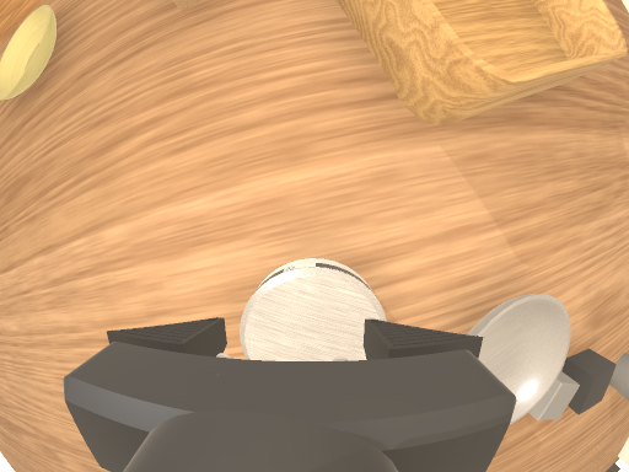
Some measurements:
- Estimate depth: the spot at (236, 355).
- 18.3 cm.
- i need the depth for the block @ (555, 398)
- 14.5 cm.
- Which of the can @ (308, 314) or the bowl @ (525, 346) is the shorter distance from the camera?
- The can.
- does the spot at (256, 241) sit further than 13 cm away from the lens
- Yes.
